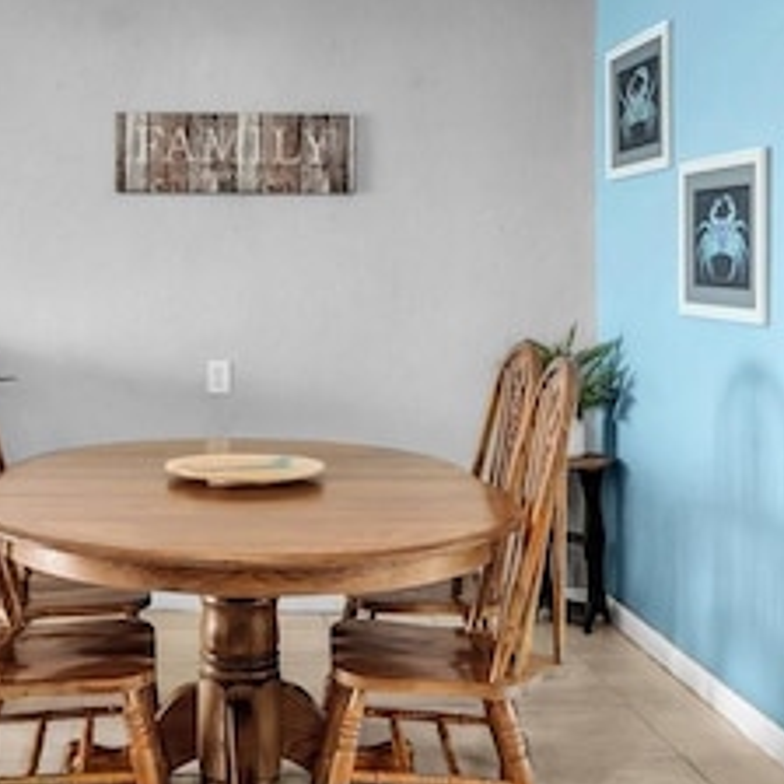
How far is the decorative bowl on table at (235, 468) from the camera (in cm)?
312.7
